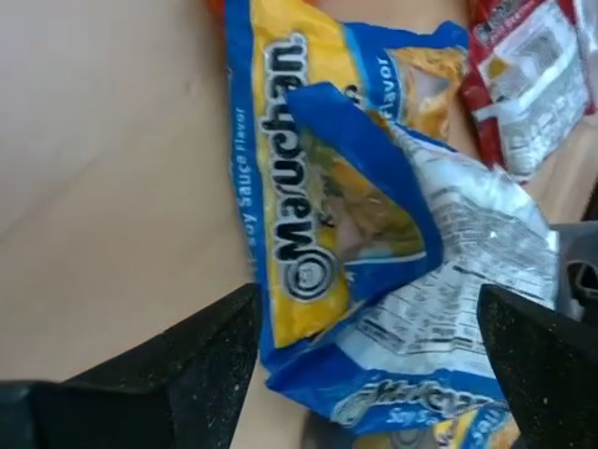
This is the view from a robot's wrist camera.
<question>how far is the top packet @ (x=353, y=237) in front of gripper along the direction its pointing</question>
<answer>~2.0 in.</answer>
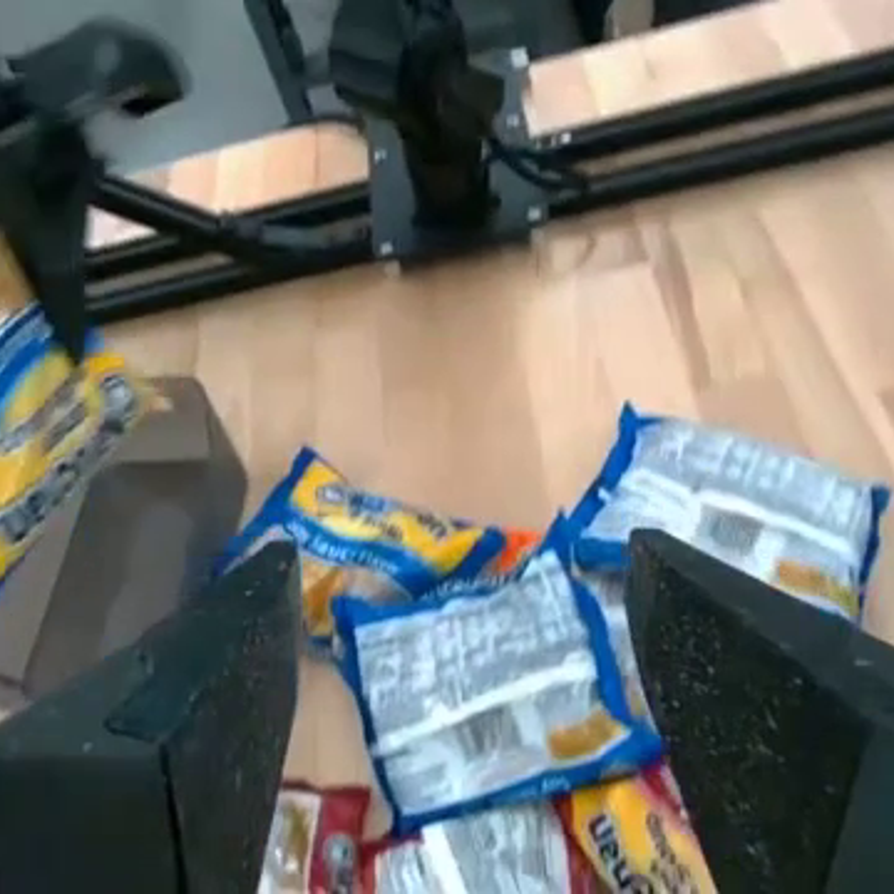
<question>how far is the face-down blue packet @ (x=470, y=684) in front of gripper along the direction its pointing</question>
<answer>~8.2 in.</answer>
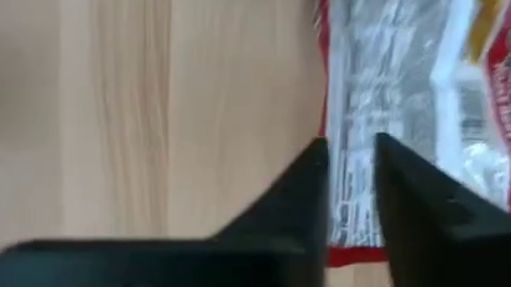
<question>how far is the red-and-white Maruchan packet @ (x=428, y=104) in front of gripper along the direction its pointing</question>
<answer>~2.3 in.</answer>
